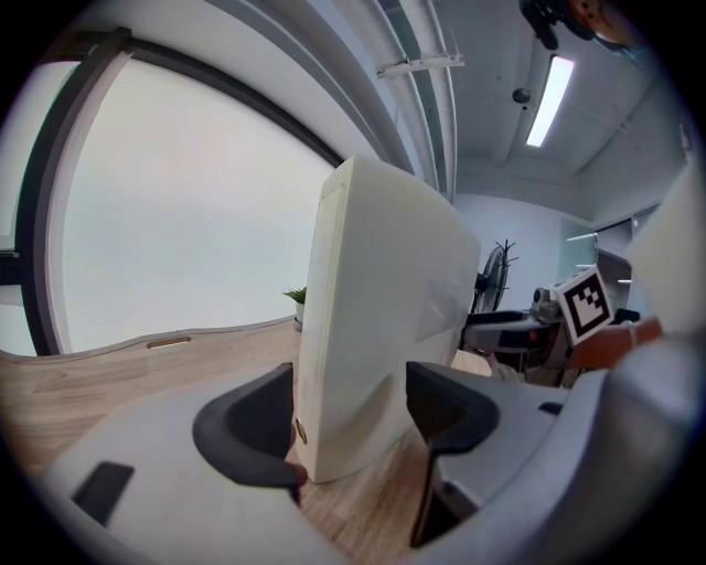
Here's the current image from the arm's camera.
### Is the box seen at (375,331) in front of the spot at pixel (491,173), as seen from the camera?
yes

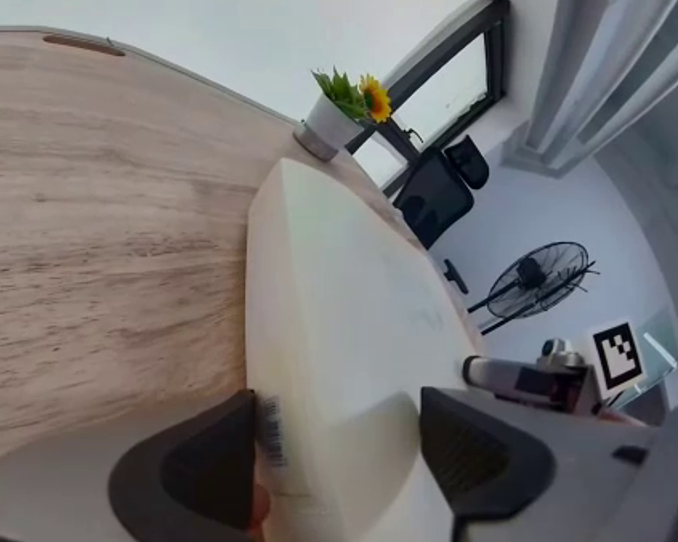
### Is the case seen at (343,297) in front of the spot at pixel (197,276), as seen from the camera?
yes

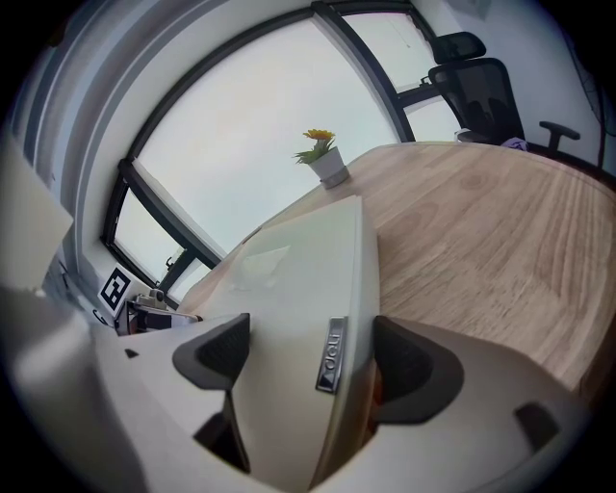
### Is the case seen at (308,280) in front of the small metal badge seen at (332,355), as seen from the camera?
no

